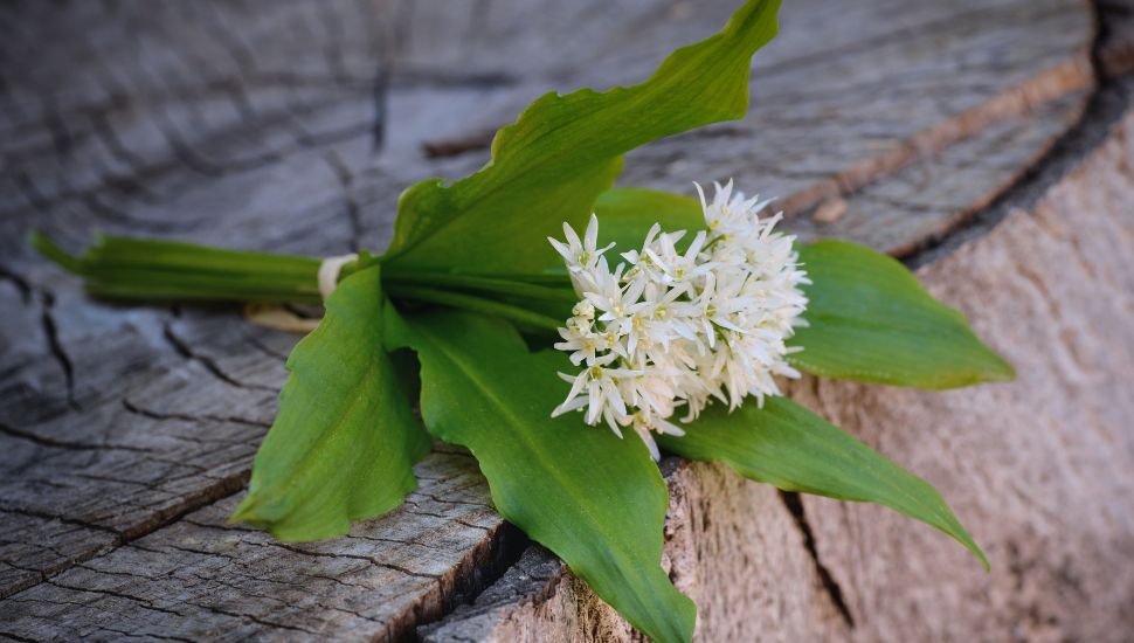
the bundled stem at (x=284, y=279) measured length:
180 millimeters
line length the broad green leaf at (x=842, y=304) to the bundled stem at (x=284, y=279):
176 millimeters
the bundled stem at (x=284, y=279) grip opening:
15 millimeters
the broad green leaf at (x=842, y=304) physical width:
37 millimeters
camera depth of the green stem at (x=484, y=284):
387 millimeters
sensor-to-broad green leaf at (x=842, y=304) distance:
413 millimeters
